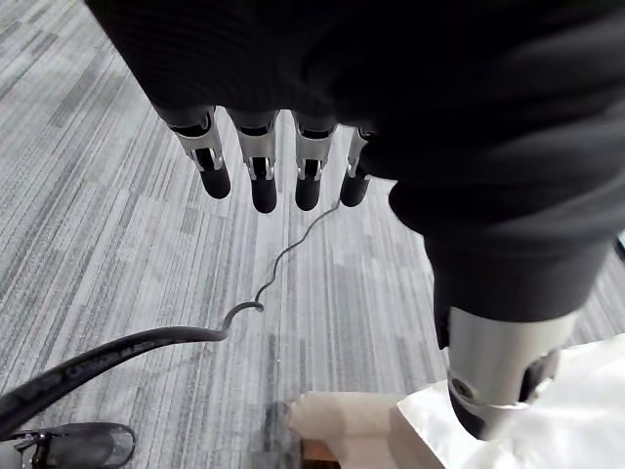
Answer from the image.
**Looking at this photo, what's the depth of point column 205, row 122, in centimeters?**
Approximately 11.7 centimetres.

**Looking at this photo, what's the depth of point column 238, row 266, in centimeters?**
Approximately 69.8 centimetres.

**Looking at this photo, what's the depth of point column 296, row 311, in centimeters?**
Approximately 69.9 centimetres.

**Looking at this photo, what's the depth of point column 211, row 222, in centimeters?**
Approximately 72.9 centimetres.

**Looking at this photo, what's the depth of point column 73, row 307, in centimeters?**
Approximately 53.0 centimetres.

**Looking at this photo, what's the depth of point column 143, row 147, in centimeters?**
Approximately 76.2 centimetres.

